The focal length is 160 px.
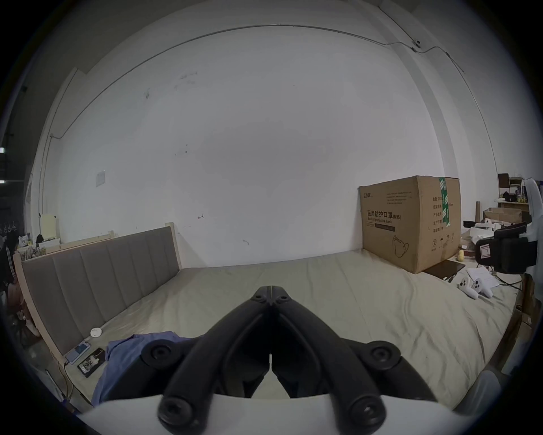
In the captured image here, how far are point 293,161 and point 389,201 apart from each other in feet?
2.338

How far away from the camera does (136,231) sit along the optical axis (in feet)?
3.789

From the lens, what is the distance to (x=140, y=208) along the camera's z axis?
114.2cm

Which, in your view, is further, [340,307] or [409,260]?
[409,260]

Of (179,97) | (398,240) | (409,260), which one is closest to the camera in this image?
(409,260)

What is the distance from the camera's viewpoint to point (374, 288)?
0.574 m

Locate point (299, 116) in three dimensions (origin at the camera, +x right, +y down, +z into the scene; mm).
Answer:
(217, -801, 1096)

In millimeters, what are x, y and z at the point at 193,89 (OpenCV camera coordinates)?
(-735, -1214, 1071)

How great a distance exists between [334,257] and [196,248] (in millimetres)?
1048

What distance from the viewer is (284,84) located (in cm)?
107.3

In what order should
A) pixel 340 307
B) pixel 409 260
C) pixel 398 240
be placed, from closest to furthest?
pixel 340 307, pixel 409 260, pixel 398 240

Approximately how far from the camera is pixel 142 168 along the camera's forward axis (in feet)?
3.669

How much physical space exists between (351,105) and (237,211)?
1.325 metres

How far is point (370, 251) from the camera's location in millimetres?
1047

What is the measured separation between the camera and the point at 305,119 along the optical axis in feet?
3.598

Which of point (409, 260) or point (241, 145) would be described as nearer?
point (409, 260)

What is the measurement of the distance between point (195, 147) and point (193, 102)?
47.9 cm

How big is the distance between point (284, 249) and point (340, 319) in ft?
2.485

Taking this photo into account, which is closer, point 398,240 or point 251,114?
point 398,240

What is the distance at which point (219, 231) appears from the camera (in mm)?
1167

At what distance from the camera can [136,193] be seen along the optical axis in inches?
44.57

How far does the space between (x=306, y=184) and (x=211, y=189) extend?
0.707m

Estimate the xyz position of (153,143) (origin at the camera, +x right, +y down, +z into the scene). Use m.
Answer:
(-1.072, -0.683, 1.104)
